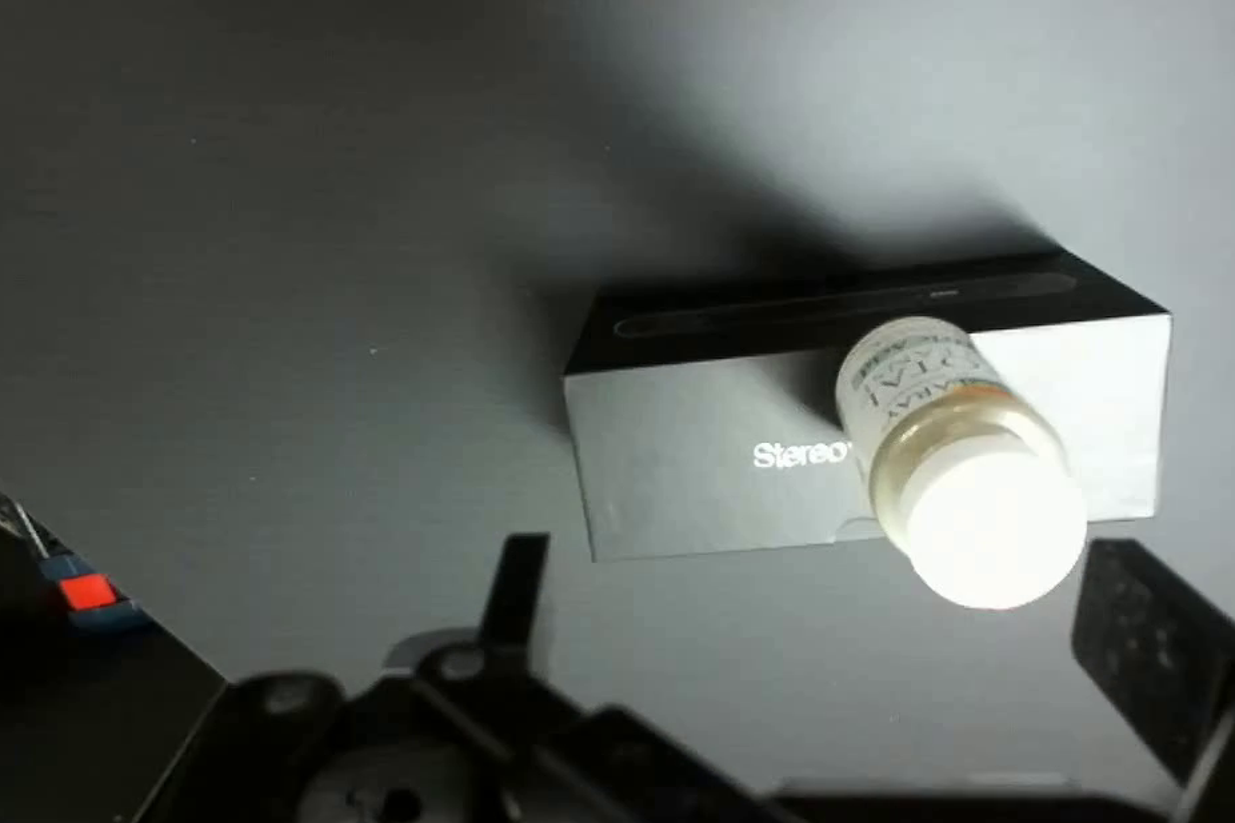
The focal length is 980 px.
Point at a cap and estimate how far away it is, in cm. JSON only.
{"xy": [991, 500], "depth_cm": 22.5}
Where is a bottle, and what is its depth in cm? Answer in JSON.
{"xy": [962, 454], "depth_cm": 22.8}
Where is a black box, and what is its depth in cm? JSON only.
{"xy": [714, 454], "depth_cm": 34.3}
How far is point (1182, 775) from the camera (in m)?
0.131
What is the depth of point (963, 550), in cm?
22.9
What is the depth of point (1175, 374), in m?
0.426
